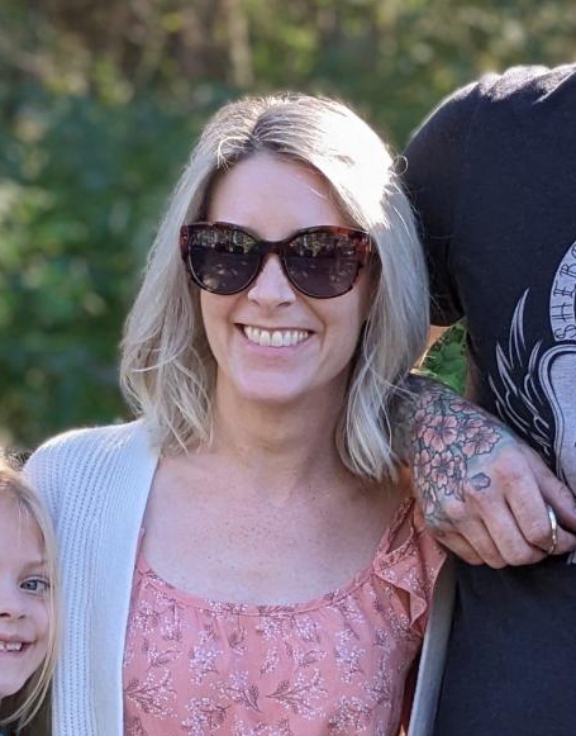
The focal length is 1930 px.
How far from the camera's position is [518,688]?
2.80 metres

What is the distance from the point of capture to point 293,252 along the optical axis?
9.55 feet

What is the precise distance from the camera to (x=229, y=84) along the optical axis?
481 inches

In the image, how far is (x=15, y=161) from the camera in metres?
9.20

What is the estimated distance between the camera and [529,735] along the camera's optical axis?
9.08ft

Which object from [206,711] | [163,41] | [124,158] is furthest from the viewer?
[163,41]

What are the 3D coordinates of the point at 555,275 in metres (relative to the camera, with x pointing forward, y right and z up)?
(2.85, 0.40, 0.14)

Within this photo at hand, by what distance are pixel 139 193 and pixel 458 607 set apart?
20.7 ft

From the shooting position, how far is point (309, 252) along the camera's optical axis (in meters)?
2.92

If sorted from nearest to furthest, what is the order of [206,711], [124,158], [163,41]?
1. [206,711]
2. [124,158]
3. [163,41]

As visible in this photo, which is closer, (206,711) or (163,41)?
(206,711)

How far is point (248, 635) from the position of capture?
9.49ft

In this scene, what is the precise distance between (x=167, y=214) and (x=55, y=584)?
0.61 m

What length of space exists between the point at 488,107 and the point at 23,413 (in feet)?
18.1

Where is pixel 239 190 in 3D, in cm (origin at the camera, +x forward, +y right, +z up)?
(296, -7, 27)

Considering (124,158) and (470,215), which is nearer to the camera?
(470,215)

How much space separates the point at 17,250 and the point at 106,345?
0.68m

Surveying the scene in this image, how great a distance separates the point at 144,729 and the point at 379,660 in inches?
14.4

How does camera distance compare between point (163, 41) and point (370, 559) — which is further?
point (163, 41)

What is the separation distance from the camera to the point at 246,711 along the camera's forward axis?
2861 mm

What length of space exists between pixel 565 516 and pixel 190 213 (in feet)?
2.49

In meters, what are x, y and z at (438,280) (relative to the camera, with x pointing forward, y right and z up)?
(3.15, 0.25, 0.14)

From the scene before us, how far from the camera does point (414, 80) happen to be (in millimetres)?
11349
